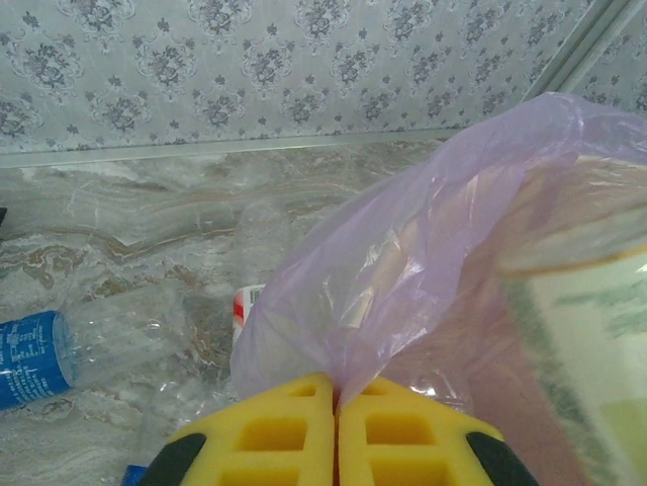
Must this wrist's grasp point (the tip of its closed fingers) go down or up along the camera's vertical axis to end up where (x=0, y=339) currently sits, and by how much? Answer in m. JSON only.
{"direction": "down", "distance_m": 0.036}

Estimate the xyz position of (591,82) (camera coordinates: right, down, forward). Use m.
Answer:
(0.416, -0.254, 0.620)

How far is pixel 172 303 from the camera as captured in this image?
0.40m

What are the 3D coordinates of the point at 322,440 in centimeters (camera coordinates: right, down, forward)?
(-0.1, 3.1, 6.1)

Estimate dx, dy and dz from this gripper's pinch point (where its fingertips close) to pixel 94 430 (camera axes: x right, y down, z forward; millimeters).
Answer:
(-194, 119, 231)

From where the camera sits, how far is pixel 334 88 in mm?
547

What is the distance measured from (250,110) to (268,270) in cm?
23.0

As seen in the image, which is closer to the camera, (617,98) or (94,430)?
(94,430)

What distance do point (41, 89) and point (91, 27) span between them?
0.306 ft

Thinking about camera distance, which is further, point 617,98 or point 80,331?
point 617,98

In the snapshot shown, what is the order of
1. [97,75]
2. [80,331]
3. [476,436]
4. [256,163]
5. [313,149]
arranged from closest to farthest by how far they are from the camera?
[476,436] < [80,331] < [97,75] < [256,163] < [313,149]

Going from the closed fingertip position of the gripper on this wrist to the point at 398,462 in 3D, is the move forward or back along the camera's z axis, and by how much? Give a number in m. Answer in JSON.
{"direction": "back", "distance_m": 0.035}

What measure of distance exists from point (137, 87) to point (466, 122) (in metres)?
0.53

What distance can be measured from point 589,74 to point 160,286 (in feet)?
2.28

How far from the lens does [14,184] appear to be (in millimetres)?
430

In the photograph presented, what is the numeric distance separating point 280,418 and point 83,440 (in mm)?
338

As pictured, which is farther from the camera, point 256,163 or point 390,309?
point 256,163

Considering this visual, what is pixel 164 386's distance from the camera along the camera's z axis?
35.4 cm

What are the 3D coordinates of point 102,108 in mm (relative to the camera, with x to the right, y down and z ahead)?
(-265, -158, 461)

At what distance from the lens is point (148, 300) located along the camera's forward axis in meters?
0.39

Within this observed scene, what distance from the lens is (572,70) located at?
629mm

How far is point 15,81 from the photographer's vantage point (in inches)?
15.96

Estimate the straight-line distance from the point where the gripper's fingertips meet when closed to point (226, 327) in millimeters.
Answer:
324

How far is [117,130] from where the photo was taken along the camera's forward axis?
1.608ft

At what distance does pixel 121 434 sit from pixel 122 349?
7.3 cm

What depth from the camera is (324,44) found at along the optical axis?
484 mm

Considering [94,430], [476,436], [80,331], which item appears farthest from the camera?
[80,331]
